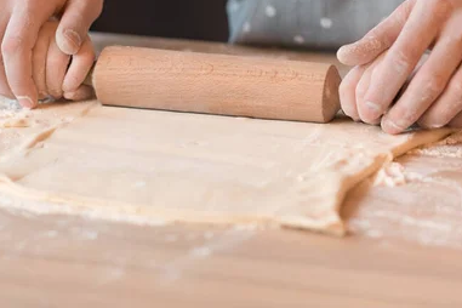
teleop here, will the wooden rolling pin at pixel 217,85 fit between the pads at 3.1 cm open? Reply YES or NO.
NO.
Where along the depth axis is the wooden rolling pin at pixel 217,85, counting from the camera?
~107.7 cm.
